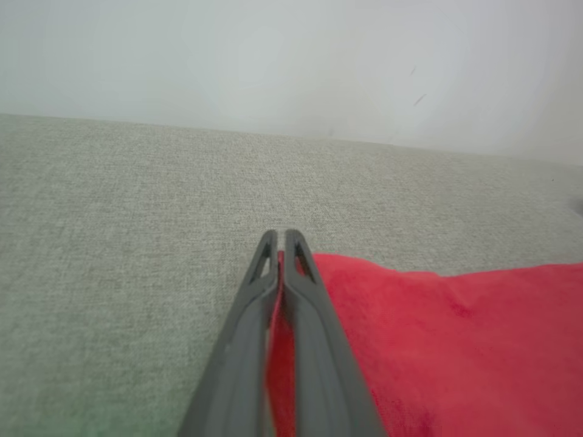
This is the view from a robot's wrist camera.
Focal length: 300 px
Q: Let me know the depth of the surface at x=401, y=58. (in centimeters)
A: 37.0 cm
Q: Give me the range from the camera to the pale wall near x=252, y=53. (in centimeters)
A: 32.0 cm
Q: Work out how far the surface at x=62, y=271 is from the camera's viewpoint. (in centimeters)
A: 9.8 cm
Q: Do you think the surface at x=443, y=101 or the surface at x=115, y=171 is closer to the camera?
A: The surface at x=115, y=171
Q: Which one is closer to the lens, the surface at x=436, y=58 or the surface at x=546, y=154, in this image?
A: The surface at x=436, y=58
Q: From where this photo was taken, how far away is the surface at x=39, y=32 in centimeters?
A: 25.2 cm
